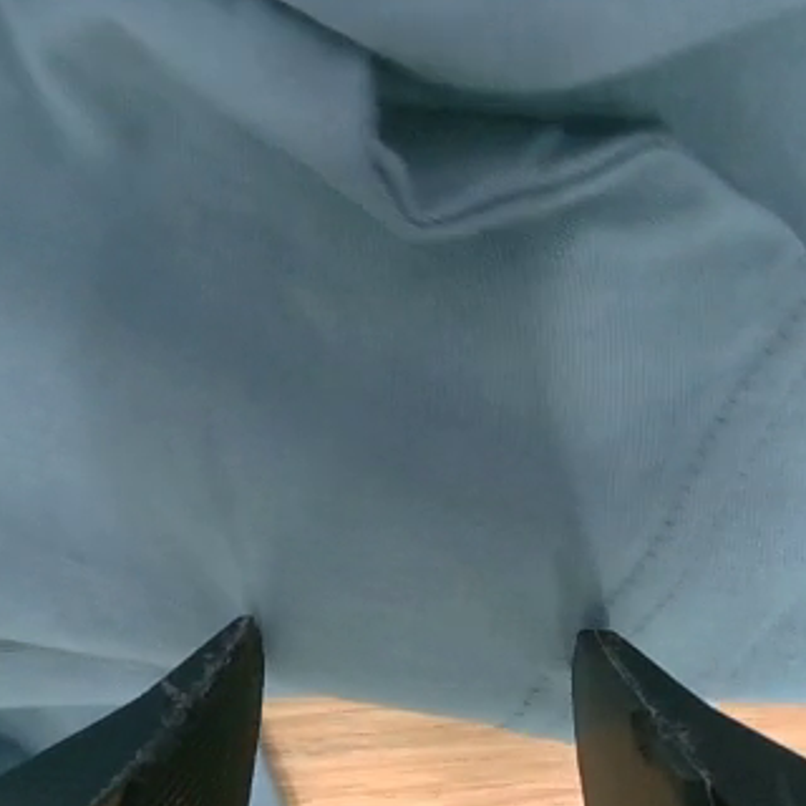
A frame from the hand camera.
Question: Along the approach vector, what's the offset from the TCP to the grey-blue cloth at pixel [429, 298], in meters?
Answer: Depth-wise, along the approach, the grey-blue cloth at pixel [429, 298] lies in front of the fingers by 0.035 meters.

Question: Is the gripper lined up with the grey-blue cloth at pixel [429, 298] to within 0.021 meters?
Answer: no

